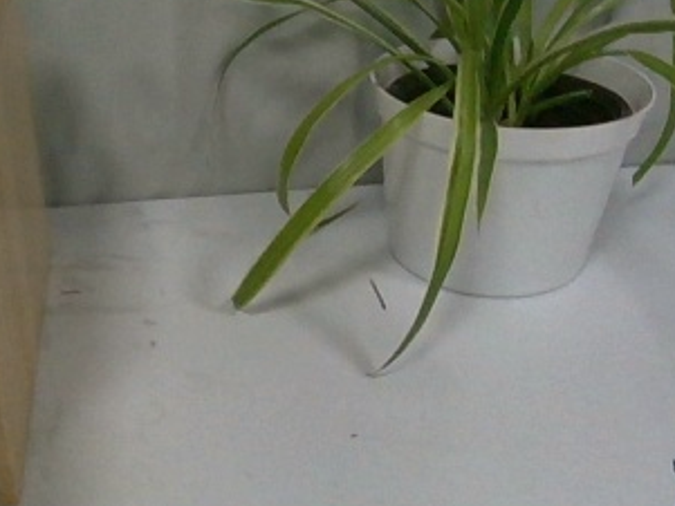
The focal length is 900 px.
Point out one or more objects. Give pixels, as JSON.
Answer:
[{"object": "white pot", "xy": [496, 195]}]

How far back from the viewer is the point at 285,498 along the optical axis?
1.490 feet

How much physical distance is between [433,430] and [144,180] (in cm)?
33.0

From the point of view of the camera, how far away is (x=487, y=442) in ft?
1.643

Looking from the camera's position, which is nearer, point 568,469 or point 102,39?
point 568,469

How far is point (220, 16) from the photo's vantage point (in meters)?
0.648

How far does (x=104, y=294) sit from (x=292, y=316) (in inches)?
5.21

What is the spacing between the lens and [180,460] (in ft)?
1.548

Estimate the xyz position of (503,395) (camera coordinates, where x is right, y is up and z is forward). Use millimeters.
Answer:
(94, -83, 538)

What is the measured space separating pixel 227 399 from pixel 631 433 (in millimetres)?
224

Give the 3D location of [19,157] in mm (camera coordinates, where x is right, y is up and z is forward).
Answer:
(-189, 57, 510)

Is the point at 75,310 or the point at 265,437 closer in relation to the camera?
the point at 265,437

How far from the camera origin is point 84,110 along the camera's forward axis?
66.2 centimetres

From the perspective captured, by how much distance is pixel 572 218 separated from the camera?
0.600 meters

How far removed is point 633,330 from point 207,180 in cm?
33.5

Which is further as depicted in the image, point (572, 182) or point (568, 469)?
point (572, 182)

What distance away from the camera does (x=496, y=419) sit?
1.699 feet

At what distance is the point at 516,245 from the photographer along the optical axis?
59.9 cm
